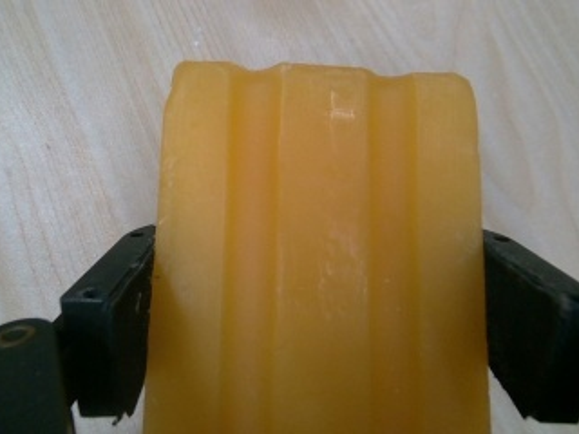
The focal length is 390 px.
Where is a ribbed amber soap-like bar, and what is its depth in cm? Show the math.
Position in the image: (319, 331)
Opposite edges: (156, 248), (480, 248)
Size in the image = 480 - 156 = 324 px
Real size: about 6.6 cm
Depth = focal length * real size / size in the image = 390 * 6.6 / 324 = 7.9 cm
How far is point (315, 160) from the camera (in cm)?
8.0
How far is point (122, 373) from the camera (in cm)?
6.8
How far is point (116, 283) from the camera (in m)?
0.067
